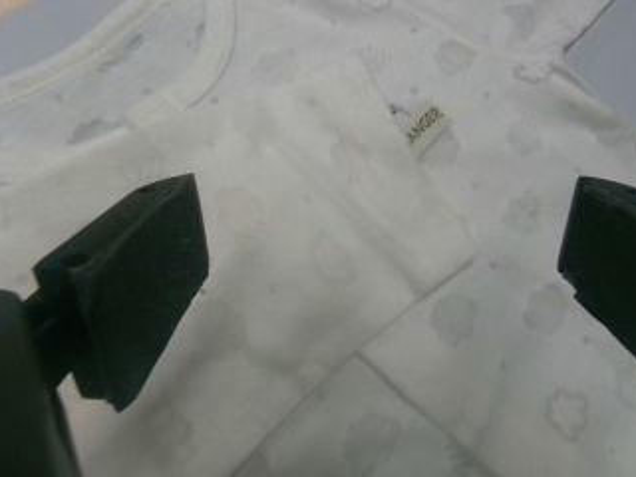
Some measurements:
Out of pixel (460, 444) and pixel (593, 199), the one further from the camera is pixel (460, 444).
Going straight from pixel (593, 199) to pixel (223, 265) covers 3.9 inches.
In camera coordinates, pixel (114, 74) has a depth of 6.0 inches.
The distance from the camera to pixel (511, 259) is 5.8 inches.
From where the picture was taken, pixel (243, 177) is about 5.6 inches away.
